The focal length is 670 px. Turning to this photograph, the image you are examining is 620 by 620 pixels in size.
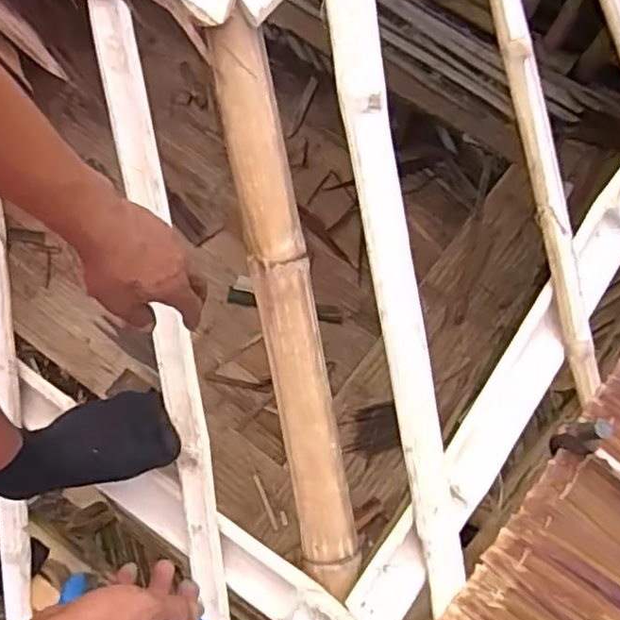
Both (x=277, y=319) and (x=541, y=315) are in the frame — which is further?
(x=541, y=315)

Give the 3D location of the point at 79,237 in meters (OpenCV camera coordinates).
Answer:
(-0.154, -0.048, 0.435)

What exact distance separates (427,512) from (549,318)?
280 mm

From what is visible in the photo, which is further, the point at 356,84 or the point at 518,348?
the point at 518,348

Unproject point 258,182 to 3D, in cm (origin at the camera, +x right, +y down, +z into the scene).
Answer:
(-5.3, -12.3, 65.8)

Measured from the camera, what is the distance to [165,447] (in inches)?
27.21

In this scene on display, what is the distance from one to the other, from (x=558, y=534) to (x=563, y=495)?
4.5 centimetres

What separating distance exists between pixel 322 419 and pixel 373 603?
0.221 metres

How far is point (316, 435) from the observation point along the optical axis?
695 mm

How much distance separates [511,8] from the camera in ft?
2.451

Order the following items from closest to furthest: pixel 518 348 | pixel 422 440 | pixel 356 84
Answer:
1. pixel 356 84
2. pixel 422 440
3. pixel 518 348

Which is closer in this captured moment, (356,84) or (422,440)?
(356,84)

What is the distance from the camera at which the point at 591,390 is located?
2.767 feet

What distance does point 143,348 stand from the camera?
2.901 meters

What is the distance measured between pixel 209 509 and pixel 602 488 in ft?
1.539

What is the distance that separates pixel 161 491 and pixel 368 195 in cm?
38.9

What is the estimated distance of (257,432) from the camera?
2796 mm

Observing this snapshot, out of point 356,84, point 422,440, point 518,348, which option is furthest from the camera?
point 518,348

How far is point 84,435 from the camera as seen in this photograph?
0.694 m

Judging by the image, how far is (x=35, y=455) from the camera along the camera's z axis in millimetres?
681

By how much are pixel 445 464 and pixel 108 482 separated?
1.241ft

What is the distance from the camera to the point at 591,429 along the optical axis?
0.772m

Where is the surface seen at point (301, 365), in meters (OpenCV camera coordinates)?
(-0.011, 0.059, 0.693)
